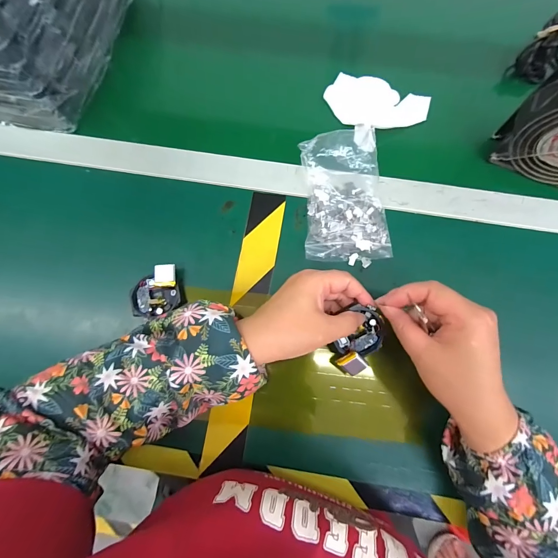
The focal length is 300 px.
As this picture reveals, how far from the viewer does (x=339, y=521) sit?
0.216 metres

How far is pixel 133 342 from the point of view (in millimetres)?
260

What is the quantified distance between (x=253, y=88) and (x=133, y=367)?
0.756 m

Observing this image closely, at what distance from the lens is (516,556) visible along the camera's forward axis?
0.727ft

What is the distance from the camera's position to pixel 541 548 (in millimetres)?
215

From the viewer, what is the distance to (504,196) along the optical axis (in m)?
0.355

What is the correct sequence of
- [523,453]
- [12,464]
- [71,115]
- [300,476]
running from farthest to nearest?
[71,115]
[300,476]
[523,453]
[12,464]

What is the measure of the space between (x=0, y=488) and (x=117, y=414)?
0.228ft

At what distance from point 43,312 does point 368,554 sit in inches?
42.98

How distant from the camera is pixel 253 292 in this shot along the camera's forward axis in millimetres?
333

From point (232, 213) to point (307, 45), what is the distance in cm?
64.2

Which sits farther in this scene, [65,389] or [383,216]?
[383,216]

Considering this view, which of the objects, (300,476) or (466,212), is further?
(466,212)

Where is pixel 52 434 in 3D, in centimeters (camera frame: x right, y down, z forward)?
(-16.1, 11.1, 21.9)

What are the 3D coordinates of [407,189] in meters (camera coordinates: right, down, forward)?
(0.152, -0.106, 0.355)

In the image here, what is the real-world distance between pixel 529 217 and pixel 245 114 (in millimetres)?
682

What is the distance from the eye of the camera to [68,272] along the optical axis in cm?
97.3

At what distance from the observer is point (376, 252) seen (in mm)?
336

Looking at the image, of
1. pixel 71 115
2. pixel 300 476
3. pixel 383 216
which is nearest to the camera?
pixel 300 476

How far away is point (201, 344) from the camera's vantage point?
0.780 feet

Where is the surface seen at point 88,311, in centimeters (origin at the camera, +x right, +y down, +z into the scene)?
(-65.4, 11.2, 104.8)

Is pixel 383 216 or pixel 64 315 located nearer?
pixel 383 216

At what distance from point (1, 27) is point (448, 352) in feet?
1.648
